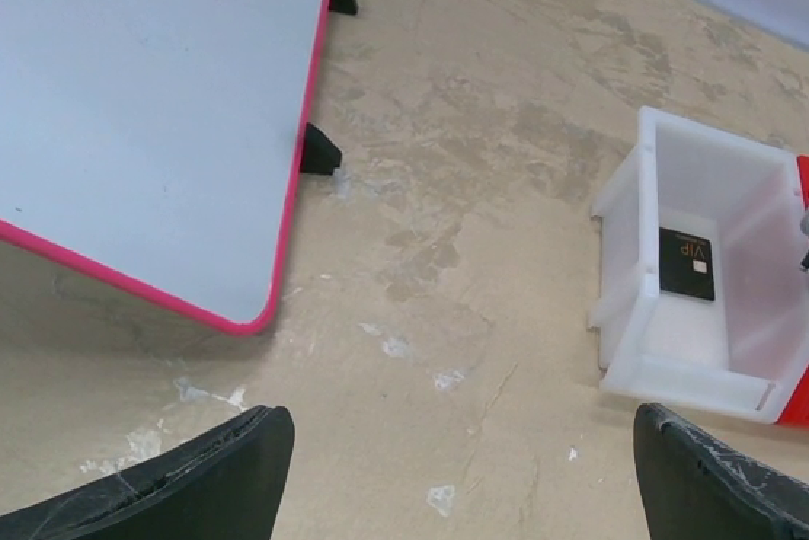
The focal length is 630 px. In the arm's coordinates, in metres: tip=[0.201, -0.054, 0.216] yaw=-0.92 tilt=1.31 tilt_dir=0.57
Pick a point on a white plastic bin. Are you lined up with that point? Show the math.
White plastic bin: pixel (739, 192)
Where the gripper would land if it went straight down: (362, 535)
Gap right in the picture ≈ 0.243 m
Gap up in the picture ≈ 0.240 m
Picture right, in the arm's axes = (cos(yaw), sin(yaw)) = (cos(-0.92), sin(-0.92)) = (0.606, -0.796)
Picture up, in the arm's axes = (-sin(yaw), cos(yaw)) = (0.796, 0.606)
Move = gap right · picture right + gap up · picture up = 0.243 · (0.606, -0.796) + 0.240 · (0.796, 0.606) = (0.338, -0.048) m
Target = tip + move = (0.201, -0.054) + (0.338, -0.048) = (0.539, -0.102) m
Length of the move = √(0.338² + (-0.048)²) = 0.341 m
Lined up (within 0.02 m)? 0.341 ≥ 0.02, so no
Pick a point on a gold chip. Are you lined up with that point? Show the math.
Gold chip: pixel (702, 267)
Where the gripper would land if it went straight down: (362, 535)
Gap right in the picture ≈ 0.227 m
Gap up in the picture ≈ 0.196 m
Picture right, in the arm's axes = (cos(yaw), sin(yaw)) = (cos(-0.92), sin(-0.92)) = (0.606, -0.796)
Picture up, in the arm's axes = (-sin(yaw), cos(yaw)) = (0.796, 0.606)
Move = gap right · picture right + gap up · picture up = 0.227 · (0.606, -0.796) + 0.196 · (0.796, 0.606) = (0.294, -0.062) m
Target = tip + move = (0.201, -0.054) + (0.294, -0.062) = (0.495, -0.116) m
Length of the move = √(0.294² + (-0.062)²) = 0.300 m
Lined up (within 0.02 m)? 0.300 ≥ 0.02, so no
